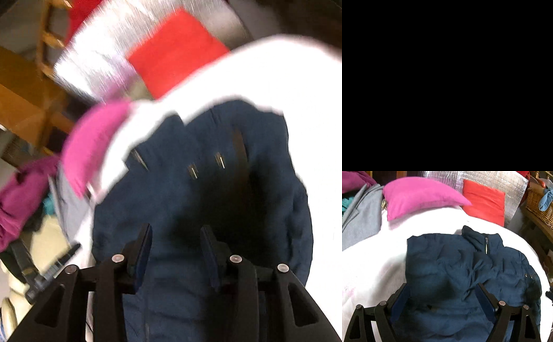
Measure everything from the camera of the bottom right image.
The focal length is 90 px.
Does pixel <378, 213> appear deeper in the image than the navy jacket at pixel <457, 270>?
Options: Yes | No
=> Yes
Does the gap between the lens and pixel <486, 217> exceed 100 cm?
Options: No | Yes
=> No
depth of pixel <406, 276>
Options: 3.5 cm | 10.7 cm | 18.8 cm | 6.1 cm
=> 18.8 cm
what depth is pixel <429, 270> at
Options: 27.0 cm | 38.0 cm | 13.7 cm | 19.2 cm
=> 19.2 cm
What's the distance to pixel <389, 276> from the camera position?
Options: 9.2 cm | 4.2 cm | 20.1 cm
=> 20.1 cm
